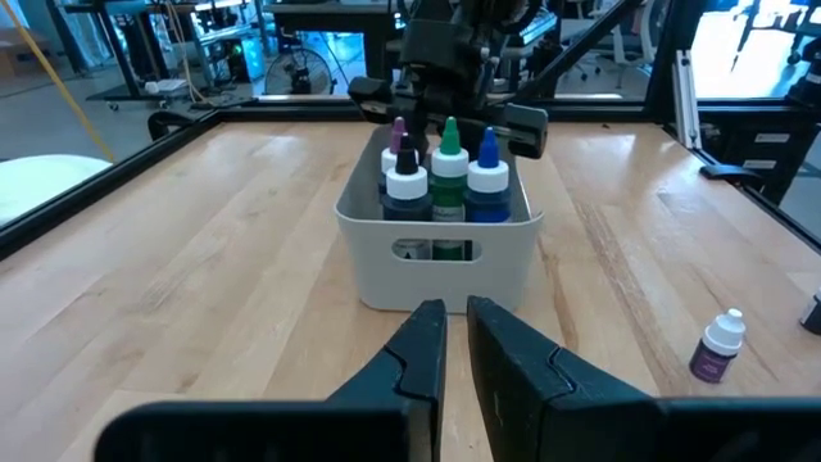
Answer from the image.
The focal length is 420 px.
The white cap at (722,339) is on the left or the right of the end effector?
Right

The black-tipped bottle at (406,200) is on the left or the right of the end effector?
Left

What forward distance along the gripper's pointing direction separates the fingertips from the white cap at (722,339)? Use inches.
4.0 inches

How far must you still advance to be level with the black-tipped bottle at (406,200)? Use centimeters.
17.5 centimeters

